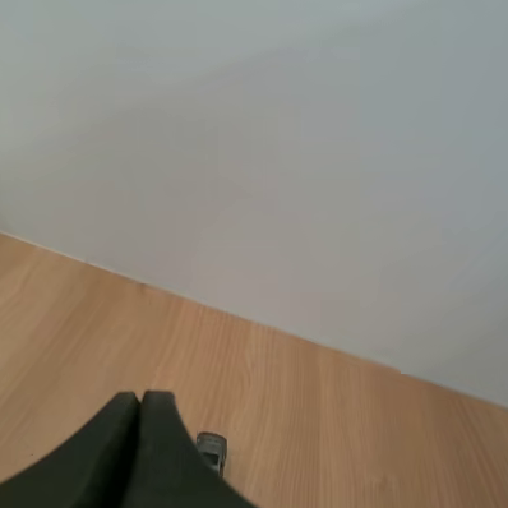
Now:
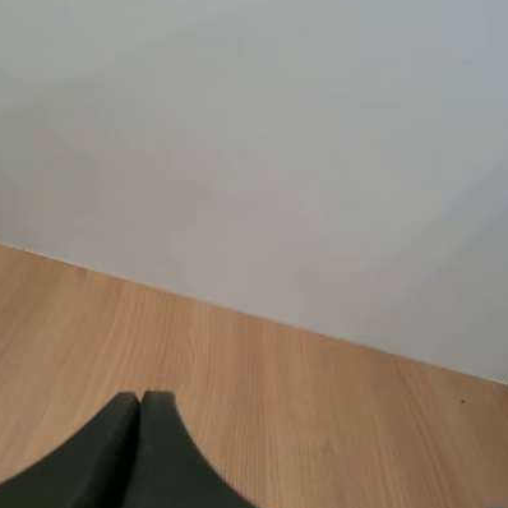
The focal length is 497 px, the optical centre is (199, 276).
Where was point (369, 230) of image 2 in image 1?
[438, 262]
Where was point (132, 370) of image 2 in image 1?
[187, 390]
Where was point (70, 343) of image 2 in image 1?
[129, 359]
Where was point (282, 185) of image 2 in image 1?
[349, 212]
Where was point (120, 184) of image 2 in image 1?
[186, 204]
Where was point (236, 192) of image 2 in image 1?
[301, 217]
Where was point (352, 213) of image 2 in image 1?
[421, 244]
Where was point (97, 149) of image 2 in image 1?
[166, 170]
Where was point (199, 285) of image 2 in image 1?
[258, 307]
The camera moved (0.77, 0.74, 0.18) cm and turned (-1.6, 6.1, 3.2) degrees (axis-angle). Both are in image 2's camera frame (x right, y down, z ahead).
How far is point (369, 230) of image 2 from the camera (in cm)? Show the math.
Same point in image 1: (438, 262)
Lens distortion: small
Corrected for the turn = (438, 262) rotated by (1.6, -6.1, -3.2) degrees = (375, 238)
Disparity in y = 238 - 230 = 8 px, too small to triangulate
Estimated depth ~ 50.8 cm
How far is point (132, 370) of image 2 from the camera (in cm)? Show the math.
Same point in image 1: (187, 390)
Lens distortion: small
Corrected for the turn = (187, 390) rotated by (1.6, -6.1, -3.2) degrees = (140, 378)
Disparity in x = 140 - 132 = 8 px, too small to triangulate
Estimated depth ~ 45.4 cm
